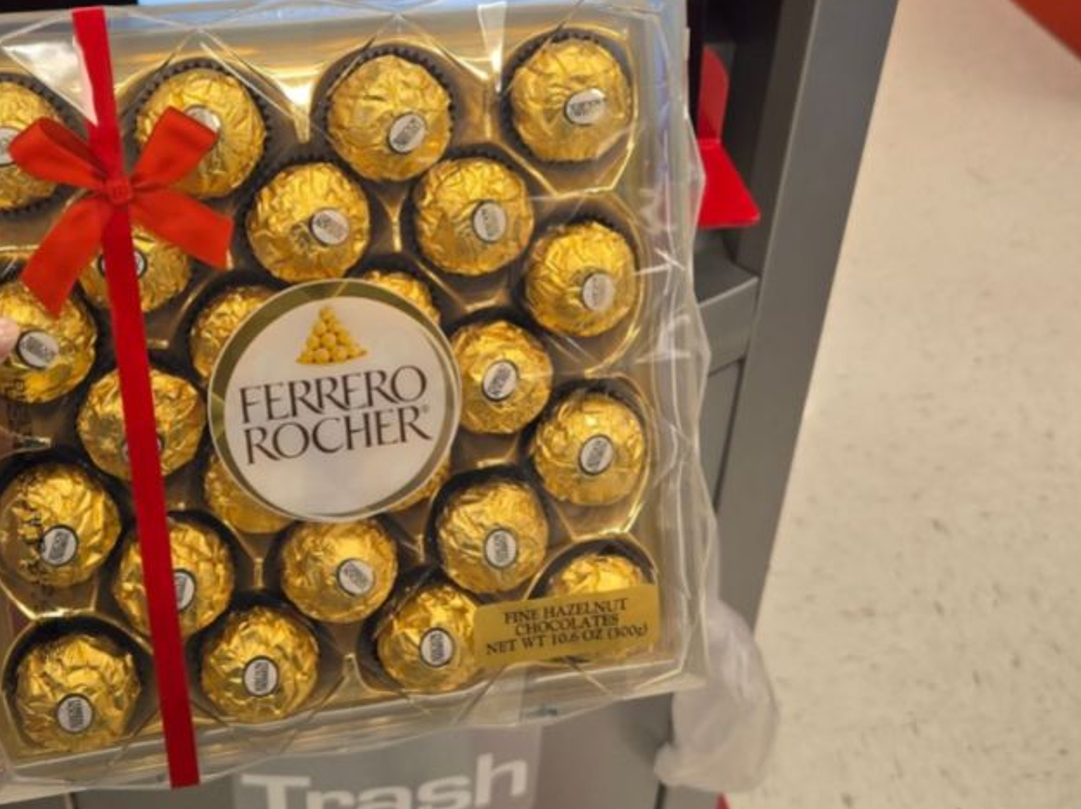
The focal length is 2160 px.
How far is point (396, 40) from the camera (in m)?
0.59
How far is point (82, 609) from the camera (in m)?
0.60
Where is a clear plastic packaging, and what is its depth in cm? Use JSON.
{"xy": [324, 372], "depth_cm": 57.5}
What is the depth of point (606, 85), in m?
0.59
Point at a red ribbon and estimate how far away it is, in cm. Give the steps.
Location: (128, 318)
Edge pixels: (94, 7), (184, 782)
Size in the image = sqrt((184 - 94)**2 + (782 - 7)**2) = 780 px
Physical size ~ 20.0 cm
Distance from the camera = focal length * physical size / size in the image = 2160 * 20.0 / 780 = 55.4 cm
